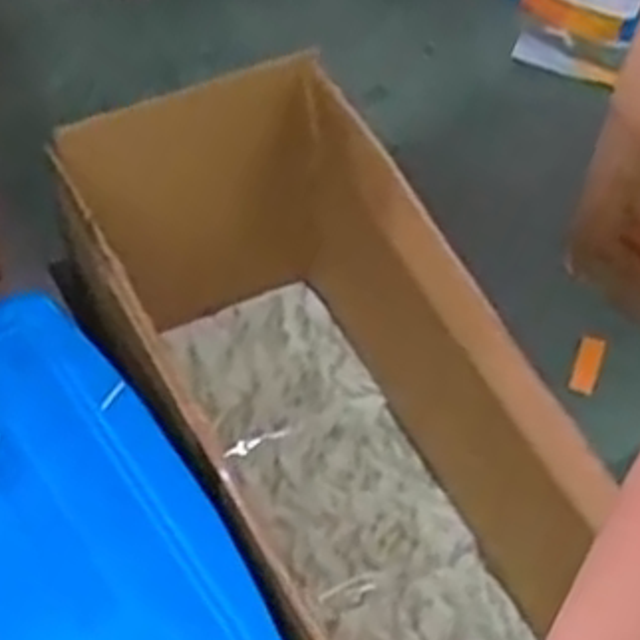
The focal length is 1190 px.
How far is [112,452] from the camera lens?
1036 mm

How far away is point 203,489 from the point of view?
1.01m

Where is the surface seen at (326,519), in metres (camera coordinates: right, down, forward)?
(0.008, 0.234, 1.383)

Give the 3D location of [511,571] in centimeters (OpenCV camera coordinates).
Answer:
(21.6, 28.3, 132.9)

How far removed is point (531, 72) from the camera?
7.397 ft

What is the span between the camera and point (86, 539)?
0.99 meters

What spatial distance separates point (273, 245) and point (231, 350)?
0.21 meters

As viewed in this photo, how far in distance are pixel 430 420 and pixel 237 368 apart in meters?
0.30

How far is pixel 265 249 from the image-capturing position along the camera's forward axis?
1723mm

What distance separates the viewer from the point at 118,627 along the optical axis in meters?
0.93

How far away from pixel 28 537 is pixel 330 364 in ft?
2.01

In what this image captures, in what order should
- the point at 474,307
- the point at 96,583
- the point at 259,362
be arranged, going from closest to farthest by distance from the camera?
the point at 96,583 → the point at 474,307 → the point at 259,362

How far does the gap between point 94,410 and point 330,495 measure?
42.3cm

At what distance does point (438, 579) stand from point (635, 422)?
42.9cm

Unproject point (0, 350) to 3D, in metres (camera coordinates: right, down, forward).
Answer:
(-0.297, 0.029, 1.108)

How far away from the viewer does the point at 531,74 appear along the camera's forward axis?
2.25 metres

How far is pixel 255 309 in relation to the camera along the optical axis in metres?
1.59

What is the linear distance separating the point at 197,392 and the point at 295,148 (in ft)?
1.07

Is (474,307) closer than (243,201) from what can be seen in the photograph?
Yes

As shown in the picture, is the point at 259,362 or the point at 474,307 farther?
the point at 259,362

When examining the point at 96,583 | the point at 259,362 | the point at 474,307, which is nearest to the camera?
the point at 96,583

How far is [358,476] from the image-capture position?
1431 millimetres
